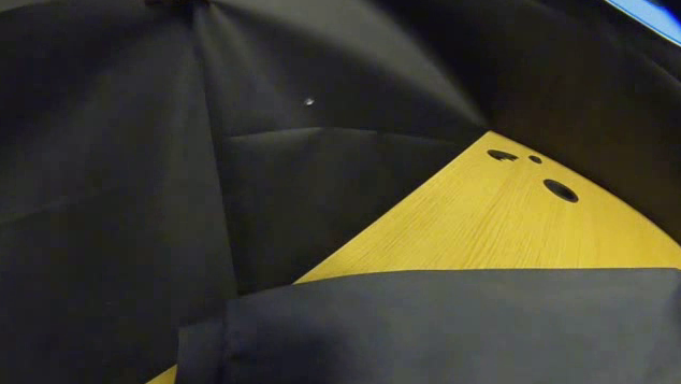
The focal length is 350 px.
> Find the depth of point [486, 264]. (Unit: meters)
It's 0.264 m away.
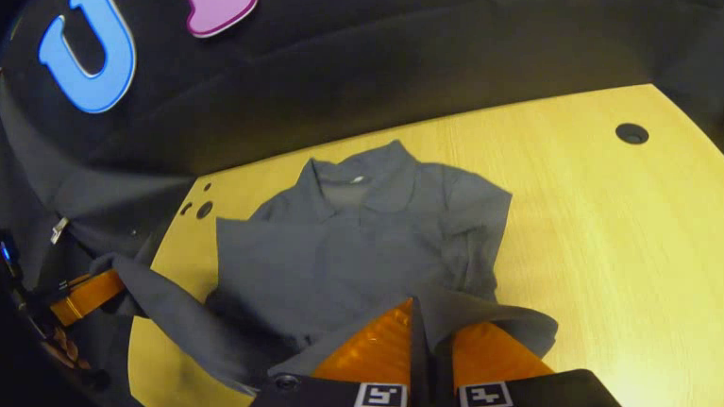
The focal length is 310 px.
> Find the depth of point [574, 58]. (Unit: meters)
It's 0.321 m away.
